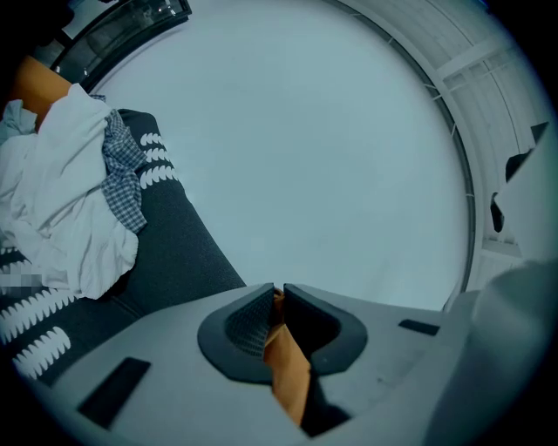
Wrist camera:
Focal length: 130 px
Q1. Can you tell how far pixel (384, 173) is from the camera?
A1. 0.440m

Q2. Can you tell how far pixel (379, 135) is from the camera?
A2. 0.428m

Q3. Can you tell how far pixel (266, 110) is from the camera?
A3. 0.355m

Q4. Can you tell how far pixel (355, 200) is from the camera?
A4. 0.422m

